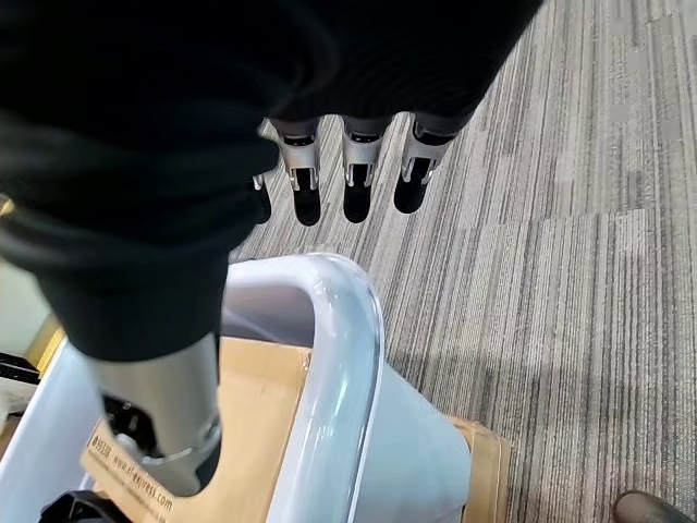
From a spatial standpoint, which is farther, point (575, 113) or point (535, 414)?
point (575, 113)

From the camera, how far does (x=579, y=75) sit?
64.2cm

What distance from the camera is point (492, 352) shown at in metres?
0.503

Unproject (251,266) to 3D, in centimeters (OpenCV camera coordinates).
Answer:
(-4.4, -0.6, 18.6)

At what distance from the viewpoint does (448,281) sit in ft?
1.959

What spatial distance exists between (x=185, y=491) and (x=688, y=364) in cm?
55.0

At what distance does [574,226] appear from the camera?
0.528 m

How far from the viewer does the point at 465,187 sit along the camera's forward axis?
0.671m

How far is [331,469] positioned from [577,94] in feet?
2.581

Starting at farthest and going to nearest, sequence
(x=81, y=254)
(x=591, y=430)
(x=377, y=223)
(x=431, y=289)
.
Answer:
(x=377, y=223)
(x=431, y=289)
(x=591, y=430)
(x=81, y=254)

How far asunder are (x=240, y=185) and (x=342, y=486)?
113 millimetres

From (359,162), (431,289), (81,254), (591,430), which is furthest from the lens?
(431,289)

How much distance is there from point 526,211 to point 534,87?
0.982 ft

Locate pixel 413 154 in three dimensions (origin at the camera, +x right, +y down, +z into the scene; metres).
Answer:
(0.033, -0.051, 0.140)

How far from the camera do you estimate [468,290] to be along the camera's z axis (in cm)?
56.8

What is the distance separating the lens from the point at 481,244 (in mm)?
596

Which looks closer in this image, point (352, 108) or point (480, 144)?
point (352, 108)

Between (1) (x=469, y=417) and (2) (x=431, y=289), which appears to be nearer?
(1) (x=469, y=417)

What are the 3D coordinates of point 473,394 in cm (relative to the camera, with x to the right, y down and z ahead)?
(20.1, 16.6, 49.0)

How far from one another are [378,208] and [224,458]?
26.77 inches

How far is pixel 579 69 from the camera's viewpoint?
2.126 ft

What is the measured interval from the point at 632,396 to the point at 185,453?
1.724 feet

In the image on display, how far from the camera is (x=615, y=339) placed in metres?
0.443
